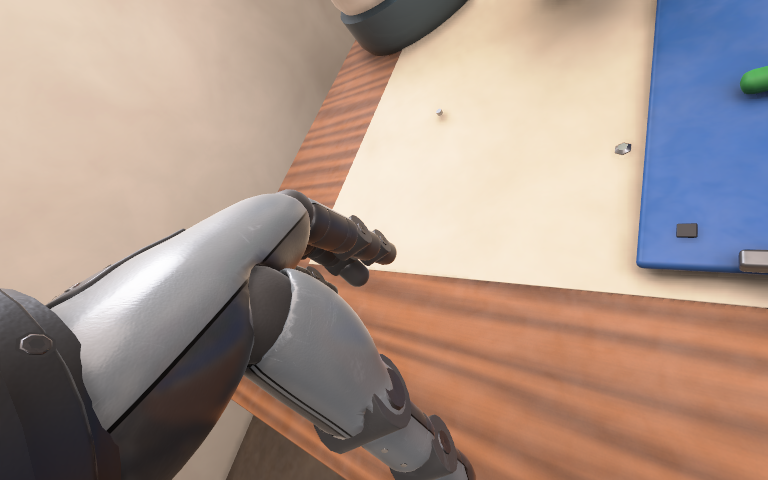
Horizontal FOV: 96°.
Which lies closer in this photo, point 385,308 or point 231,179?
point 385,308

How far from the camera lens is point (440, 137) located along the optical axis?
68.9cm

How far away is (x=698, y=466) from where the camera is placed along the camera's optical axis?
0.29 metres

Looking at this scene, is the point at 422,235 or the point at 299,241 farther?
the point at 422,235

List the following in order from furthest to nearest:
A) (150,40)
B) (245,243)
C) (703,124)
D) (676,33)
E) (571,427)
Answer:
(150,40) → (676,33) → (703,124) → (571,427) → (245,243)

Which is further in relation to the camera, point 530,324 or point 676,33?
point 676,33

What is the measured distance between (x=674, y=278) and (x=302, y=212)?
40.2cm

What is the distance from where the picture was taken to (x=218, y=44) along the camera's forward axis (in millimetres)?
1625

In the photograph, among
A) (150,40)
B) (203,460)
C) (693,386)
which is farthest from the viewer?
(203,460)

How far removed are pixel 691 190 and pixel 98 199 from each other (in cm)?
168.5

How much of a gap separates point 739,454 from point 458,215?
1.285ft

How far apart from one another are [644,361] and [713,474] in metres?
0.09

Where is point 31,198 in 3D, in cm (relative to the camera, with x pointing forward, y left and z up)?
(117.3, 119.0, 14.0)

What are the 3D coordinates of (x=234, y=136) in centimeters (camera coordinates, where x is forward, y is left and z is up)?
(168.6, 72.6, 50.2)

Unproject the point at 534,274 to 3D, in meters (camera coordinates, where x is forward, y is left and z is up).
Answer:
(0.442, -0.192, -0.044)

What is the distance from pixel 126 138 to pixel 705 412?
1.76 m

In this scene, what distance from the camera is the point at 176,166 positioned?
4.919 ft

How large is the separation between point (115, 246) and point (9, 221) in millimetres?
292

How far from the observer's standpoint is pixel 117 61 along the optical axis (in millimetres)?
1342

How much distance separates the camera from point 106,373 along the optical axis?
0.167 ft

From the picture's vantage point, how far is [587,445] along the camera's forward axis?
334 mm

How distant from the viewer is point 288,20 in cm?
190.1

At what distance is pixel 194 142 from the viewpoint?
1552 mm
